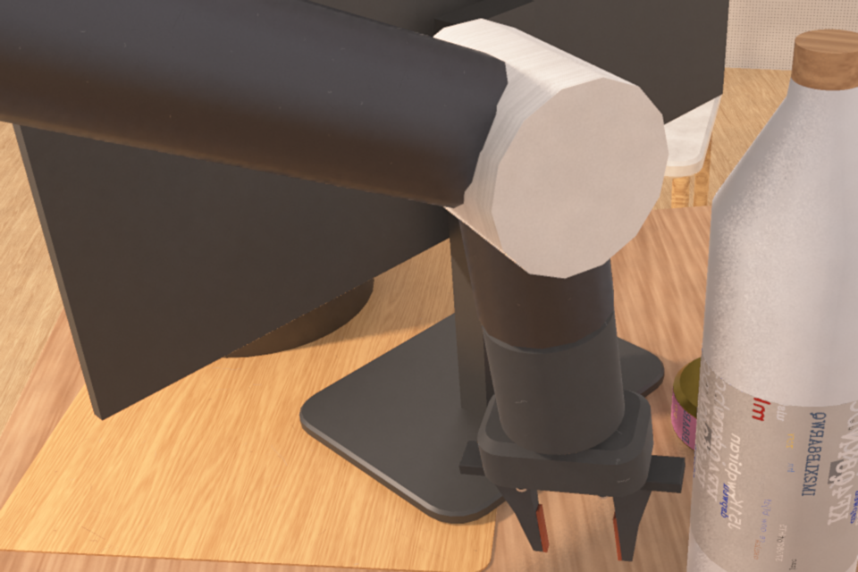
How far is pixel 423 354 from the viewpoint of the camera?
2.676 feet

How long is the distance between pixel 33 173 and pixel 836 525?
41.1 cm

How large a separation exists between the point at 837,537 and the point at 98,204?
391mm

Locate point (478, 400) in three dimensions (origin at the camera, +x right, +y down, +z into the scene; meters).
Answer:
(0.033, 0.076, 0.739)

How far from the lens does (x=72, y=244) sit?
1.677 ft

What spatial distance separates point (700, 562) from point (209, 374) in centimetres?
39.5

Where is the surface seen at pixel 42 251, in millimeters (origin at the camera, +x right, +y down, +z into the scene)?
(-916, -82, 2649)

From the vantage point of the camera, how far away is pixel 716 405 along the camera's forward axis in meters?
0.54

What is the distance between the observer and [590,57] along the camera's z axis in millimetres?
729

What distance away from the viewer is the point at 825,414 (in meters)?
0.51

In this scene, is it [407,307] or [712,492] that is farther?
[407,307]

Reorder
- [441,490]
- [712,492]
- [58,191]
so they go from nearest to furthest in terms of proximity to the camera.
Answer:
[58,191], [712,492], [441,490]

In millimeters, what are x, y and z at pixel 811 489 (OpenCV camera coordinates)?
(182, 97, 531)

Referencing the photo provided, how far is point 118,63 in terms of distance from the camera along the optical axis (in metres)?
0.28

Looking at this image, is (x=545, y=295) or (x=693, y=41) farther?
(x=693, y=41)

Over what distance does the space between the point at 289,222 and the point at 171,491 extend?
226 mm

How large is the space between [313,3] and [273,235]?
0.27m

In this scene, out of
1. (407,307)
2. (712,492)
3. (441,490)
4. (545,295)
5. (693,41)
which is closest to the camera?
(545,295)

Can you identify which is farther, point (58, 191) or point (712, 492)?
point (712, 492)

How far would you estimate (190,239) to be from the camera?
556 mm

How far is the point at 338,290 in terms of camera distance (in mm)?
640

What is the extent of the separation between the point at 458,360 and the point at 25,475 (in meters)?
0.30

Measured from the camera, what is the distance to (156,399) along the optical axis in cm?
80.8
